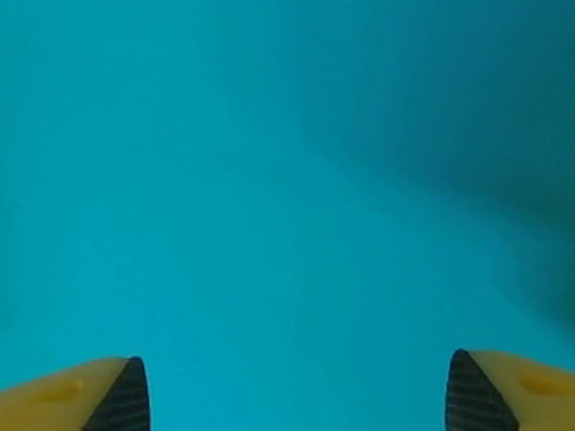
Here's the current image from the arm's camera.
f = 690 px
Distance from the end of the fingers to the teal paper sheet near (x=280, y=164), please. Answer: 4.8 centimetres
